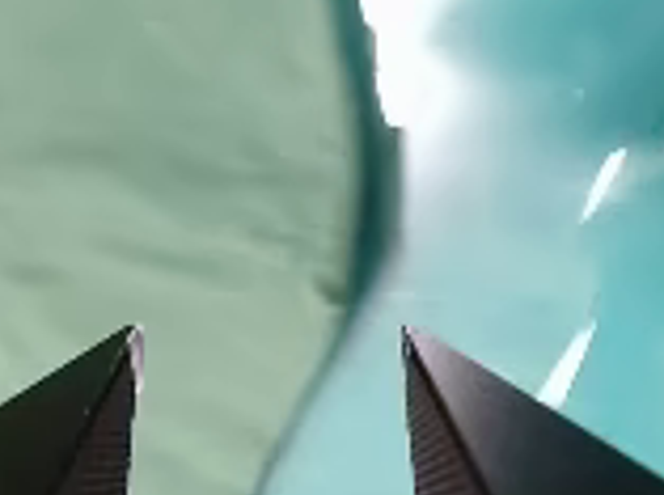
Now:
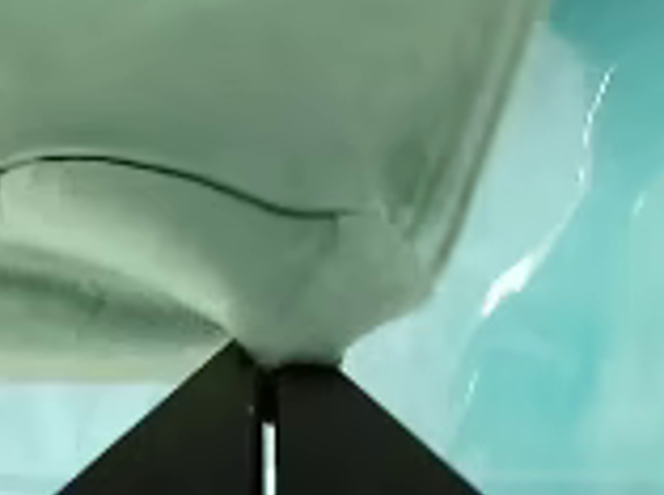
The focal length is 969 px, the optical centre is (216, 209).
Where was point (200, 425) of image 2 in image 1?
on the gripper
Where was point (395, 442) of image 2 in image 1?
on the gripper
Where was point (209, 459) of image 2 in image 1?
on the gripper
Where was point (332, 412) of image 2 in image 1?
on the gripper
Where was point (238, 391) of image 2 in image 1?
on the gripper
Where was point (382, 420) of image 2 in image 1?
on the gripper
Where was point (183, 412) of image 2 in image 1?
on the gripper
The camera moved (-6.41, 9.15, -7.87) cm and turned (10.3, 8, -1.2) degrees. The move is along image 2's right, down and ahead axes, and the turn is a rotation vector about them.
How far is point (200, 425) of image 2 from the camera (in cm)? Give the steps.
Same point in image 1: it moves with the camera, so can't triangulate
Depth ~ 12.5 cm
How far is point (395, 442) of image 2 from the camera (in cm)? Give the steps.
Same point in image 1: it moves with the camera, so can't triangulate
Depth ~ 11.9 cm
